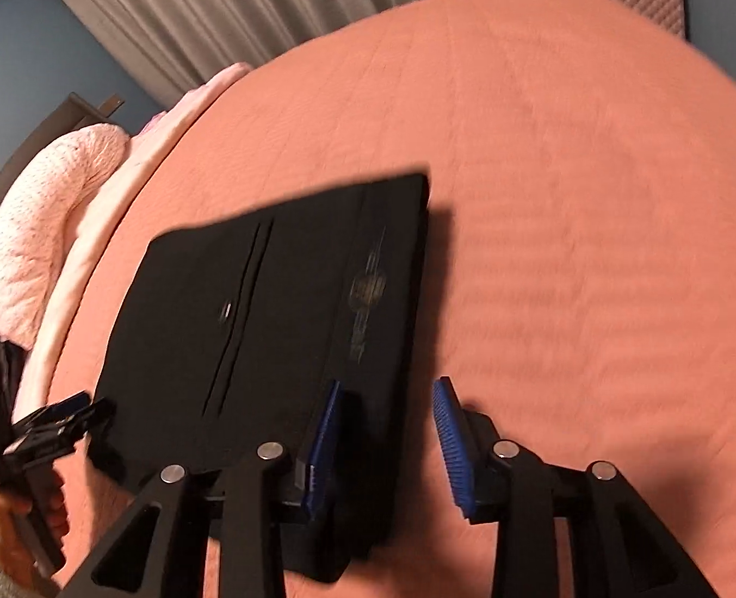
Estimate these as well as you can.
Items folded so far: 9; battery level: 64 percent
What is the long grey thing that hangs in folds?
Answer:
A grey curtain
Can you estimate how far the spot at pixel (x=221, y=334) is from the point seen at (x=258, y=327)? Use cm.
Answer:
around 3.1 centimeters
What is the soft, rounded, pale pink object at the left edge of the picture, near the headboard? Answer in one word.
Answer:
Pillow
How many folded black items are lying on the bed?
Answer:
Just one
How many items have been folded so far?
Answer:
So far, 9 items have been folded.
